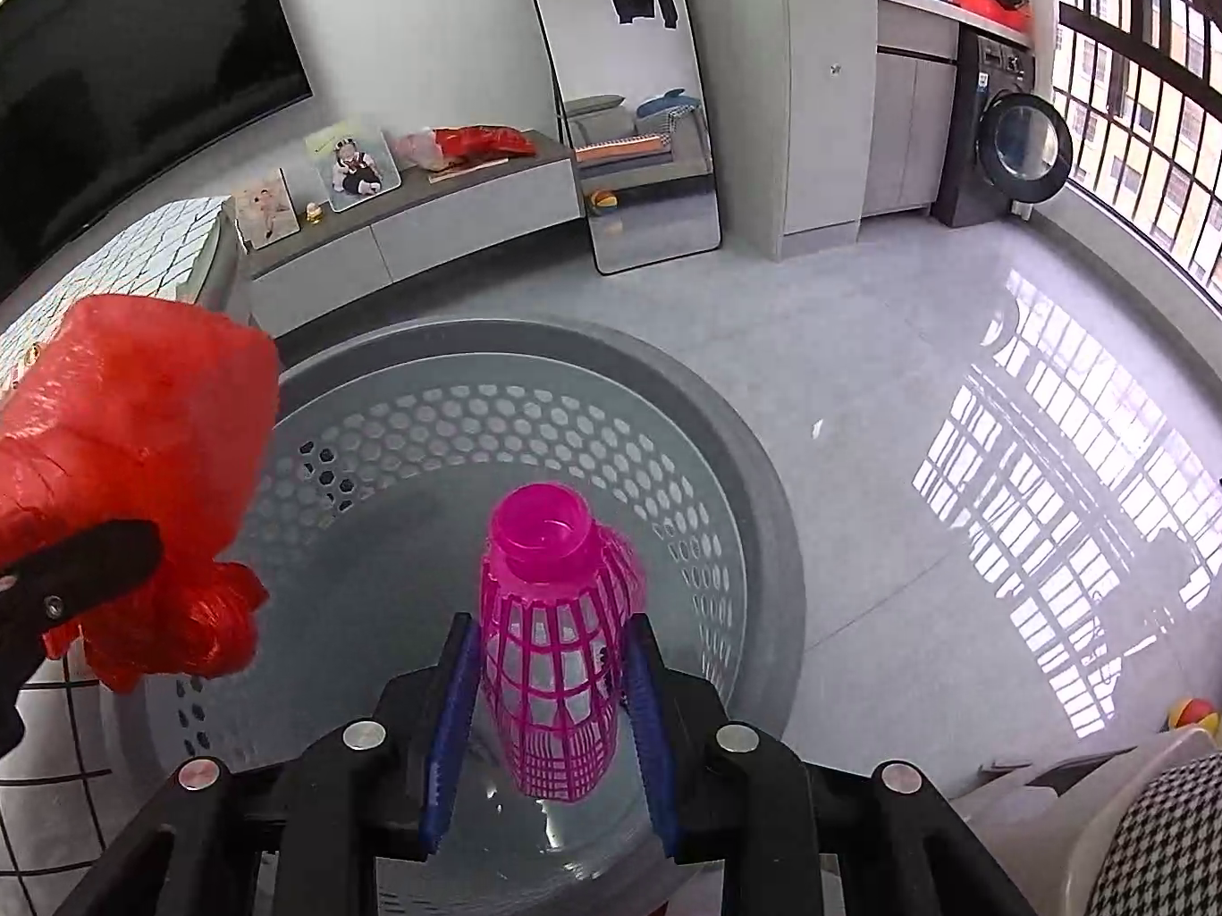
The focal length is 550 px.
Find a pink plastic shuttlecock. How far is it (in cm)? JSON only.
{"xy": [557, 641], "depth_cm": 9.2}
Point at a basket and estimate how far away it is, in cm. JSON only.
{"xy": [733, 524], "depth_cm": 17.4}
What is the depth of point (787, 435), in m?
1.040
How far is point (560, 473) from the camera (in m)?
0.286
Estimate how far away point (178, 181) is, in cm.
100.6
